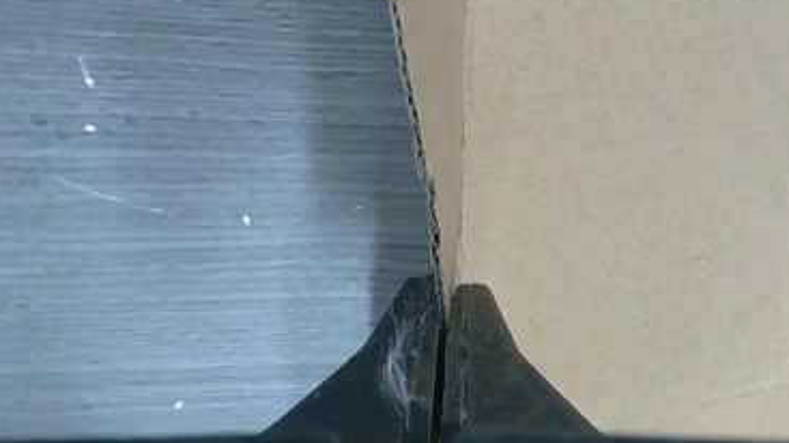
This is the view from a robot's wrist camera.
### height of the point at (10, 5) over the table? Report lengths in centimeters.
0 cm

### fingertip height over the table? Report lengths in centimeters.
13 cm

